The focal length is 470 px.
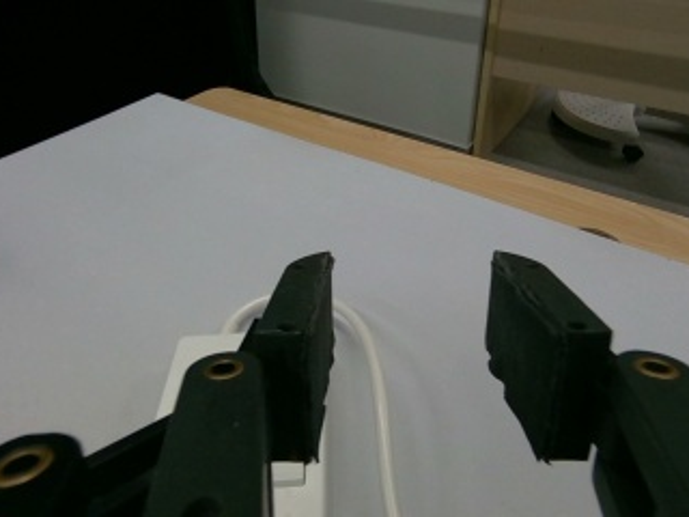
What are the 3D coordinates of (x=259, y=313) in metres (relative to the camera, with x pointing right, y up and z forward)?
(-0.056, -0.037, 0.316)

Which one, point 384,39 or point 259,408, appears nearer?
point 259,408

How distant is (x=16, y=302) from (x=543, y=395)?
37.5 centimetres

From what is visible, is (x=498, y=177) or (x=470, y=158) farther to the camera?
(x=470, y=158)

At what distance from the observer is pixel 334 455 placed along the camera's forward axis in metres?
0.242

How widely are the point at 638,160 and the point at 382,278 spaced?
1.560m

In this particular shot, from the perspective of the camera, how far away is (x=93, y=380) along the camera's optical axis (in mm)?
286

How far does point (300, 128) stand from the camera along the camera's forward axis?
22.06 inches

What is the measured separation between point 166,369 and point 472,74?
1309 millimetres

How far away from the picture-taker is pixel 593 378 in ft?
0.226

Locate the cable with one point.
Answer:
[375,365]

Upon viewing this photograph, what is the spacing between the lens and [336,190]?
1.388ft

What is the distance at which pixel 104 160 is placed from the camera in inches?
19.29

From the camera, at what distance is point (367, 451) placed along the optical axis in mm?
242

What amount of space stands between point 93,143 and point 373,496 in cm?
47.7

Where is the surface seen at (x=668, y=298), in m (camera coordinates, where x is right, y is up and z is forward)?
(0.220, -0.027, 0.304)

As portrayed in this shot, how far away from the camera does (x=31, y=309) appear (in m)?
0.335
